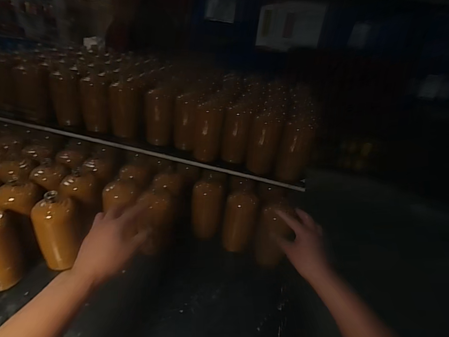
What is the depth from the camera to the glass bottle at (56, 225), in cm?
60.3
